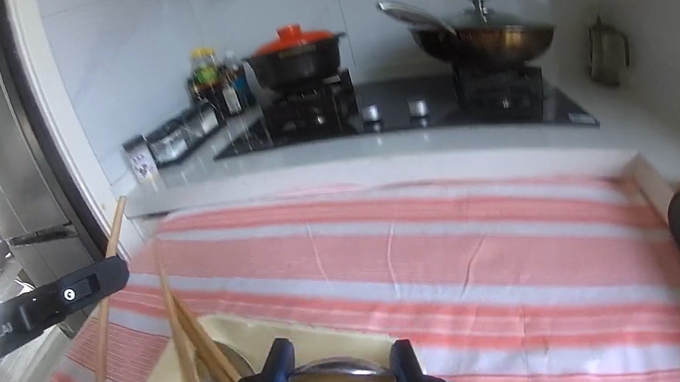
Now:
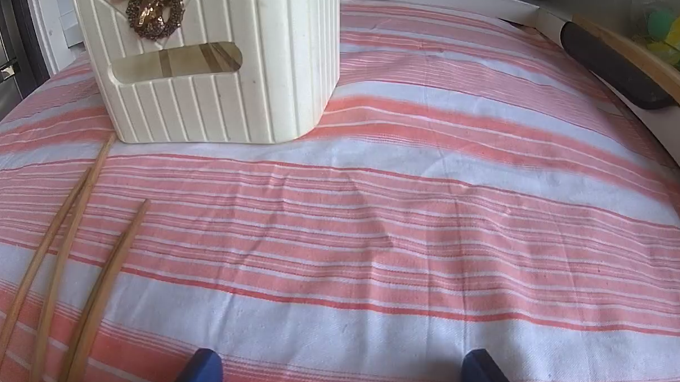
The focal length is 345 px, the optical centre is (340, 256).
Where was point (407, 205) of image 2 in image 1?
out of view
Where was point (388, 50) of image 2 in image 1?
[487, 366]
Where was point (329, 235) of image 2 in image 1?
out of view
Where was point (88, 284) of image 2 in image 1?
out of view
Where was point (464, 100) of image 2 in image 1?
out of view
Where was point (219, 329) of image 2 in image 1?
out of view
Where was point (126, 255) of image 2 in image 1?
out of view
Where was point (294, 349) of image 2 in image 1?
out of view
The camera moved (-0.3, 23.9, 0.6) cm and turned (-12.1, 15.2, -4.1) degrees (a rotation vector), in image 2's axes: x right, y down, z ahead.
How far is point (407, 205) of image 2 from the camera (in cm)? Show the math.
Match in image 1: out of view, so can't triangulate
Estimated depth ≈ 15.9 cm
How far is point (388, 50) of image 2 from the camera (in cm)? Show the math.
Match in image 1: (487, 366)
Lens distortion: too large to triangulate
Estimated depth ≈ 29.0 cm
